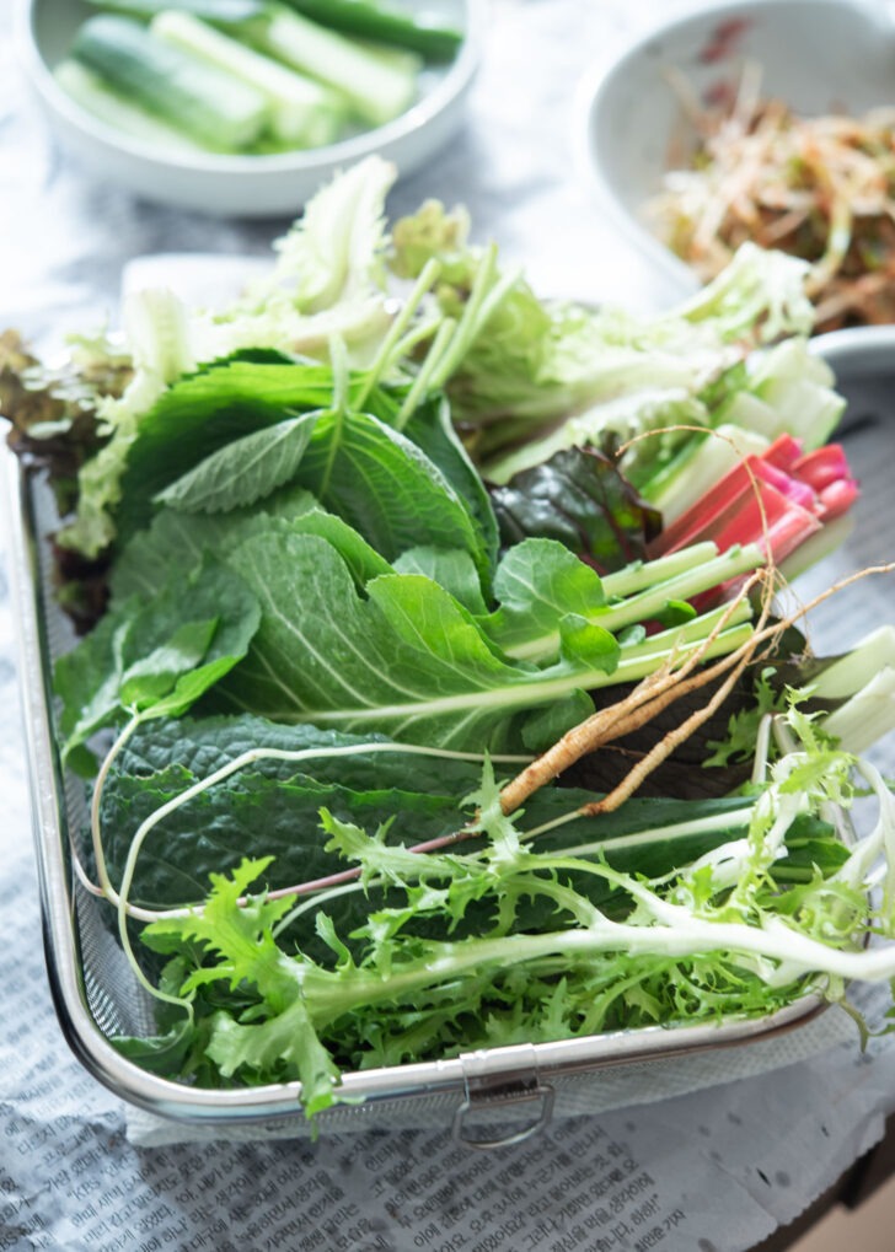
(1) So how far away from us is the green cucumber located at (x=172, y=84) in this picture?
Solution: It's 74.0 centimetres away.
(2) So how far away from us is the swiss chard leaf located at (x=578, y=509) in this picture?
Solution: It's 54.9 centimetres away.
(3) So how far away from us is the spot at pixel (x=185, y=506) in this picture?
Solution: It's 55.3 centimetres away.
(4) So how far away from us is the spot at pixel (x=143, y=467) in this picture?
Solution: It's 56.4 centimetres away.
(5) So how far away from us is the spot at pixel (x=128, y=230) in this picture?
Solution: It's 74.7 centimetres away.
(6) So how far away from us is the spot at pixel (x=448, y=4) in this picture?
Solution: It's 80.0 centimetres away.
